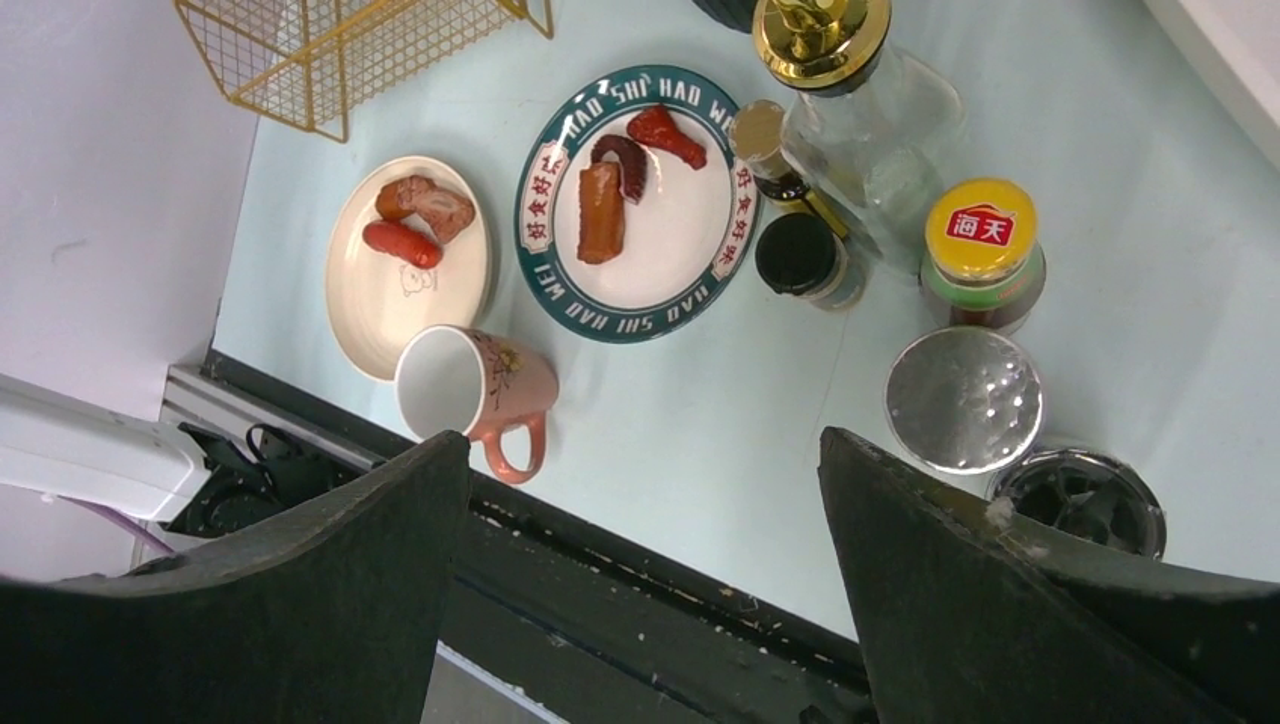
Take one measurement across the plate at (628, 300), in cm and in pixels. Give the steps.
True span ≈ 19.9 cm
Opposite edges: (603, 76), (662, 334)
Span in the image = sqrt((662 - 603)^2 + (334 - 76)^2) = 265 px
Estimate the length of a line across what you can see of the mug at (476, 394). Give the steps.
True span ≈ 11.6 cm
Opposite edges: (402, 356), (545, 430)
Span in the image = sqrt((545 - 402)^2 + (430 - 356)^2) = 161 px
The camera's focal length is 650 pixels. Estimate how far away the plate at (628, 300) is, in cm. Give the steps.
Depth = focal length * true span / span in the image = 650 * 19.9 / 265 = 48.8 cm
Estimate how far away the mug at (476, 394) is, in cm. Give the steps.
Depth = focal length * true span / span in the image = 650 * 11.6 / 161 = 46.8 cm
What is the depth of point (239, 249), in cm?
72.7
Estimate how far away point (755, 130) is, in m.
0.29
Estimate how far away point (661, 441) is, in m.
0.47
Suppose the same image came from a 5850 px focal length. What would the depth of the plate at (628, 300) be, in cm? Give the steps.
Depth = focal length * true span / span in the image = 5850 * 19.9 / 265 = 439.3 cm
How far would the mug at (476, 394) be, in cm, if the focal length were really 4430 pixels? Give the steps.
Depth = focal length * true span / span in the image = 4430 * 11.6 / 161 = 319.2 cm
